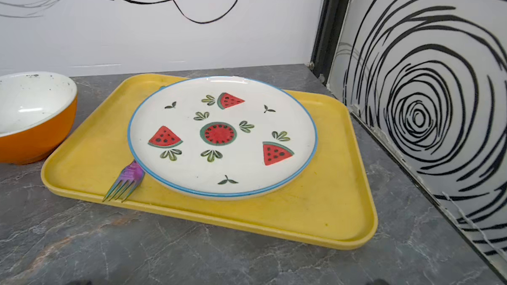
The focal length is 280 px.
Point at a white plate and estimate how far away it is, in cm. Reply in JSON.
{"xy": [223, 137], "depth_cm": 31.8}
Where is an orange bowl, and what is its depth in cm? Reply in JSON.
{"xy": [21, 105], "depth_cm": 32.1}
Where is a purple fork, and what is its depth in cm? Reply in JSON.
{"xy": [130, 177], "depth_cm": 27.2}
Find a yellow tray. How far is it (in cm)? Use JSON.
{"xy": [321, 210], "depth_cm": 25.3}
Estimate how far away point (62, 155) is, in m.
0.289
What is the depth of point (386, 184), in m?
0.284
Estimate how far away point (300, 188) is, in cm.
27.2
